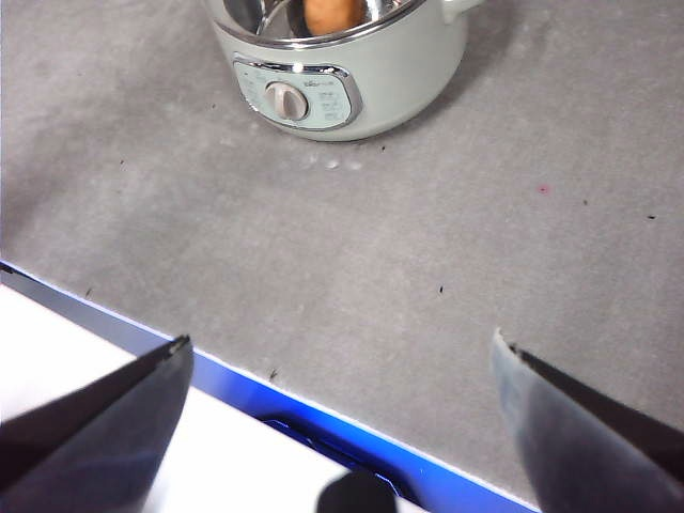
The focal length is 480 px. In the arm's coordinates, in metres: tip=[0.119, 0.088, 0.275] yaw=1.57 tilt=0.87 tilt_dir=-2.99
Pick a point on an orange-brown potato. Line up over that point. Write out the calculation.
Orange-brown potato: at (326, 16)
Spot straight below the gripper: (408, 452)
Gap right in the picture ~ -0.053 m
Gap up in the picture ~ 0.375 m
Picture right, in the arm's axes = (cos(yaw), sin(yaw)) = (cos(1.57), sin(1.57)) = (0.001, 1.000)
Picture up, in the arm's axes = (-sin(yaw), cos(yaw)) = (-1.000, 0.001)
Move = gap right * picture right + gap up * picture up = -0.053 * (0.001, 1.000) + 0.375 * (-1.000, 0.001) = (-0.375, -0.053) m
Target = tip + move = (0.119, 0.088) + (-0.375, -0.053) = (-0.256, 0.035) m
Distance to move = sqrt((-0.375)**2 + (-0.053)**2) = 0.379 m
Lined up to begin with (within 0.02 m)? 0.379 >= 0.02, so no
